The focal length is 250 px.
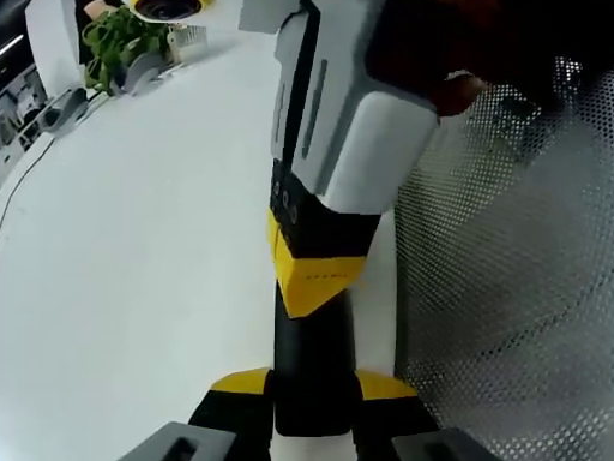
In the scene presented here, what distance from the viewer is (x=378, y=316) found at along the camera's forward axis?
13.3 centimetres

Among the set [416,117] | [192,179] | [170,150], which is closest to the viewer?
[416,117]

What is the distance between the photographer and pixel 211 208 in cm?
18.3

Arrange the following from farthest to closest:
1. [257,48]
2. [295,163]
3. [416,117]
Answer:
[257,48] > [295,163] > [416,117]

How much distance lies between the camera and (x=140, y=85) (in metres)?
0.398

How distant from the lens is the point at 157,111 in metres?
0.311

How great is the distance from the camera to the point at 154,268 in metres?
0.154

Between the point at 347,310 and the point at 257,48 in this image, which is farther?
the point at 257,48

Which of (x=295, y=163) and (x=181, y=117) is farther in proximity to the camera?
(x=181, y=117)

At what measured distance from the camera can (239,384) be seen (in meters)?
0.078

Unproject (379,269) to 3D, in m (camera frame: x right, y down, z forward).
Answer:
(0.044, 0.024, 0.149)

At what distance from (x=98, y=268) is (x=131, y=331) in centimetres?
7.3

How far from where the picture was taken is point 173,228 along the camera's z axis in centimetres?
17.4

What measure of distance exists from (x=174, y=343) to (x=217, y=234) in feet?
0.259

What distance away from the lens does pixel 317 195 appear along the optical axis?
0.062 m

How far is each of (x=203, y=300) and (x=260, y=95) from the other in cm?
27.1

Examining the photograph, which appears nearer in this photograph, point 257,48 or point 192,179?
point 192,179

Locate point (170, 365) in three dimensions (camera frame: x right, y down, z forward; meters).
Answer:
(-0.080, 0.077, 0.116)

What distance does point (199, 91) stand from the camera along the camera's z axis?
1.088 ft

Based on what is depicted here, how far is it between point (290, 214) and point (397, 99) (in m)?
0.046

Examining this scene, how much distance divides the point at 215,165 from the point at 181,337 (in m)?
0.150

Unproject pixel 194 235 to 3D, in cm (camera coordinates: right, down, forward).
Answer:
(-8.0, 0.3, 16.9)

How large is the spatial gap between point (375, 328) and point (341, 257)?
0.247 ft
